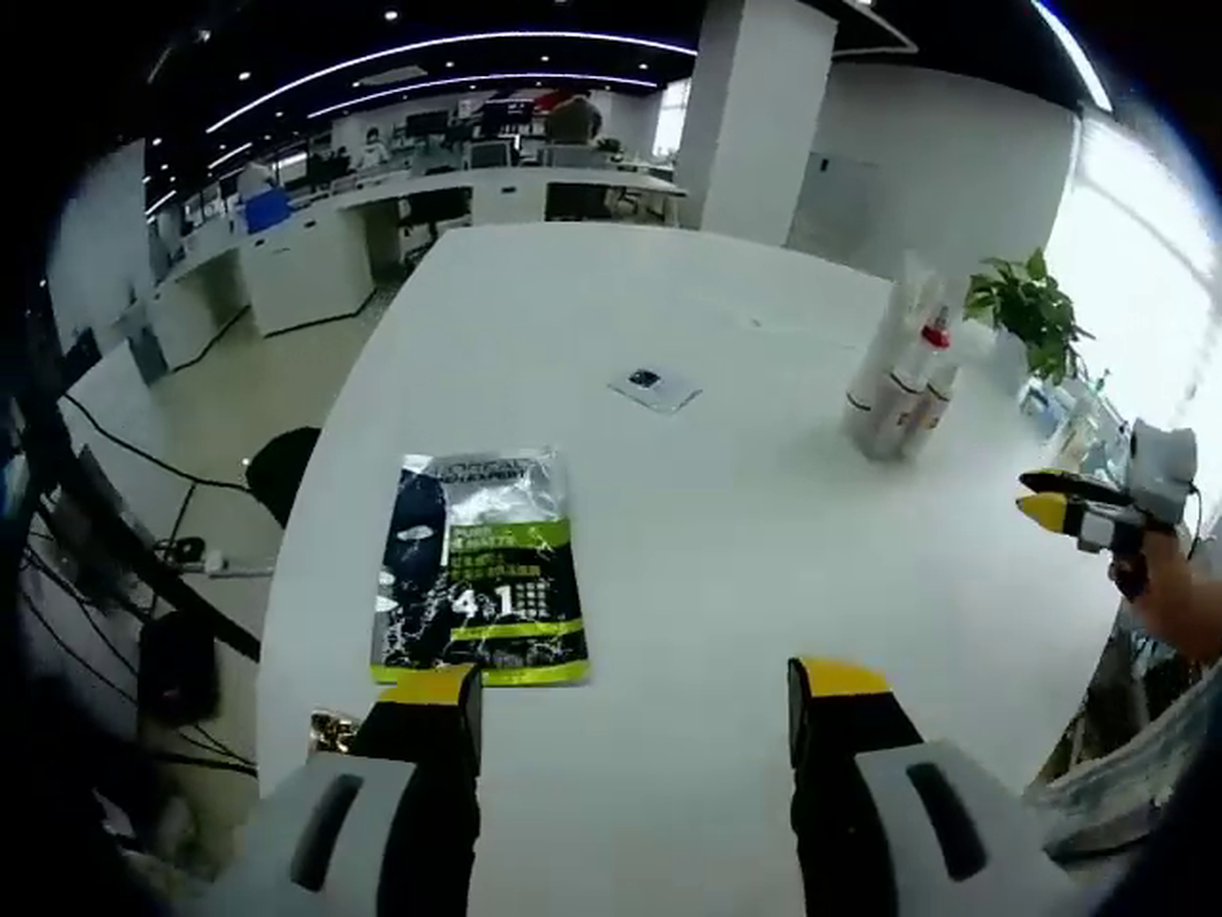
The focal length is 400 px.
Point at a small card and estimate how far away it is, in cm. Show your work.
Pixel: (652, 386)
Endpoints: (626, 373), (687, 401)
Size in pixels = sqrt((687 - 626)^2 + (401 - 373)^2) = 67 px
Real size ≈ 6.2 cm
Depth = focal length * real size / size in pixels = 400 * 6.2 / 67 = 37.0 cm
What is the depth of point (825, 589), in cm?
23.3
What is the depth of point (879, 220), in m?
2.03
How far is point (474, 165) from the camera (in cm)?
264.0
